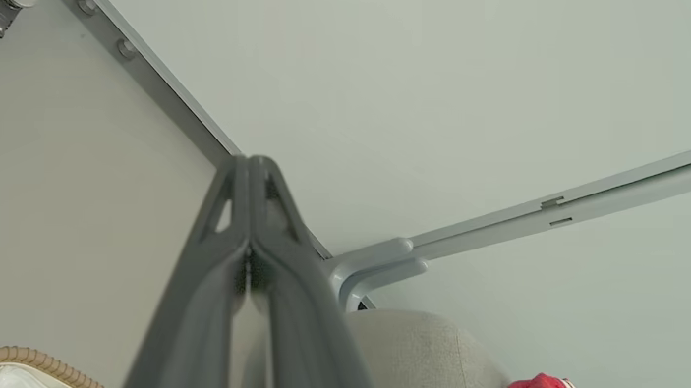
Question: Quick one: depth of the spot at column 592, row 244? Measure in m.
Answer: around 0.974 meters

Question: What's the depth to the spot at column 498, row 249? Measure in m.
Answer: around 0.996 meters

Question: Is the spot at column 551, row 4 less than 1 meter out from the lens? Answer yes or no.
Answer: yes

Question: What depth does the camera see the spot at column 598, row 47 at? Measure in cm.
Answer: around 72.0 centimeters

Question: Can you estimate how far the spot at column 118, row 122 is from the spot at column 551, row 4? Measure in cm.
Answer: around 64.2 centimeters

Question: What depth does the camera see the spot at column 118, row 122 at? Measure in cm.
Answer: around 71.7 centimeters

